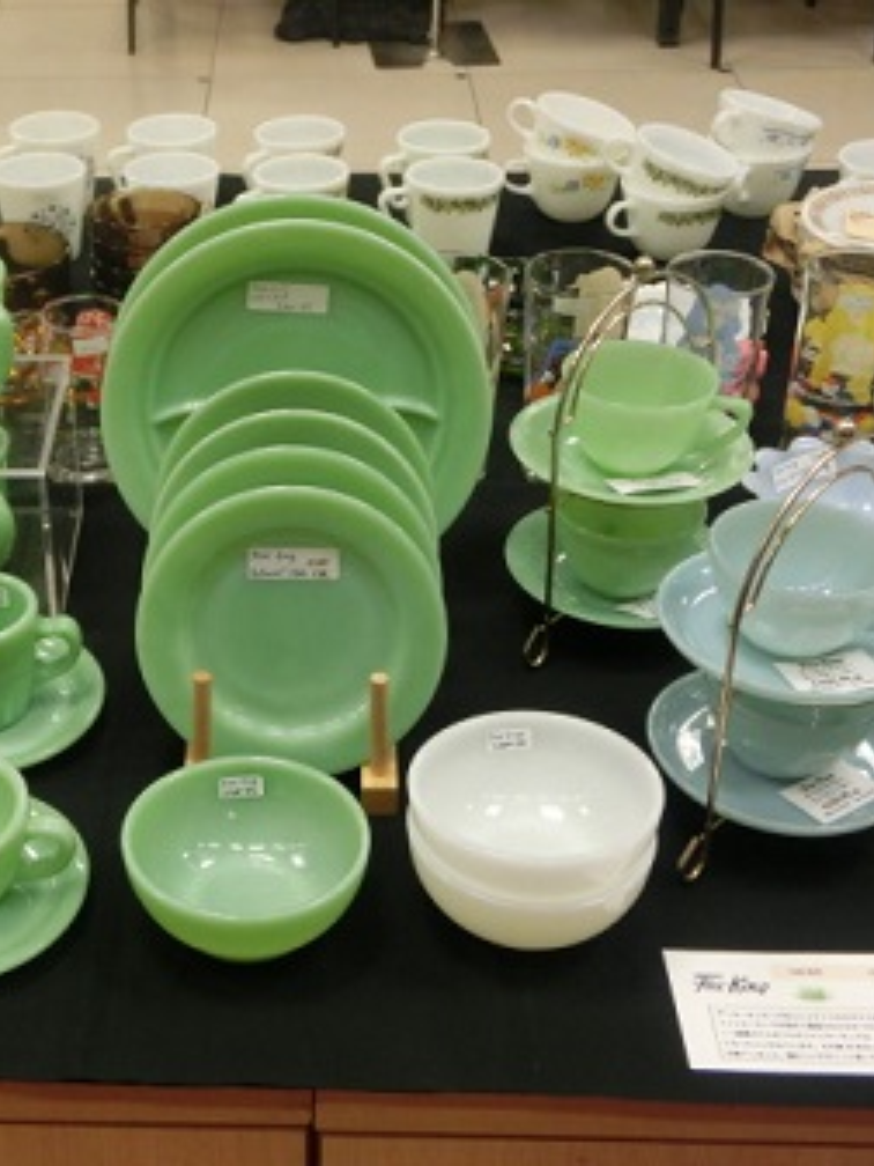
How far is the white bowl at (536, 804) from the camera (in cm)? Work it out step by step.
Edge pixels: (408, 804), (665, 804)
True span ≈ 13.3 cm
Apparent span = 665 - 408 = 257 px
Focal length ≈ 1700 px
Distance from the camera = focal length * true span / apparent span = 1700 * 13.3 / 257 = 88.0 cm
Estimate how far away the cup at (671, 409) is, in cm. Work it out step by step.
Edge pixels: (574, 408), (751, 409)
True span ≈ 10.9 cm
Apparent span = sqrt((751 - 574)^2 + (409 - 408)^2) = 177 px
Distance from the camera = focal length * true span / apparent span = 1700 * 10.9 / 177 = 104.7 cm
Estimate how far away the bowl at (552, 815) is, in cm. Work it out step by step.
Edge pixels: (408, 804), (665, 804)
True span ≈ 13.3 cm
Apparent span = 665 - 408 = 257 px
Distance from the camera = focal length * true span / apparent span = 1700 * 13.3 / 257 = 88.0 cm
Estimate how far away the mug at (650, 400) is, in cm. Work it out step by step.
Edge pixels: (574, 410), (751, 410)
True span ≈ 10.9 cm
Apparent span = 751 - 574 = 177 px
Distance from the camera = focal length * true span / apparent span = 1700 * 10.9 / 177 = 104.7 cm
